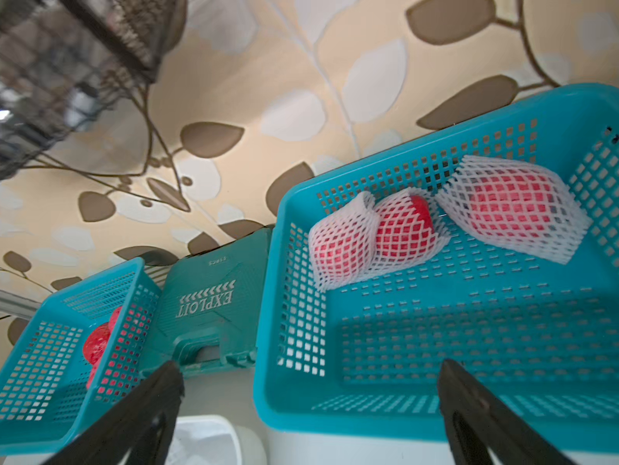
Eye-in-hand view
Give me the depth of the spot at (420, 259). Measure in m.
0.299 m
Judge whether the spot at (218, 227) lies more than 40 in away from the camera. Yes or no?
no
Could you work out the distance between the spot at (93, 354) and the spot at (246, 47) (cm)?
55.6 cm
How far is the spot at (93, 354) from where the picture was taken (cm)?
47.7 cm
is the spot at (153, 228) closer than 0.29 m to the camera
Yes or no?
no
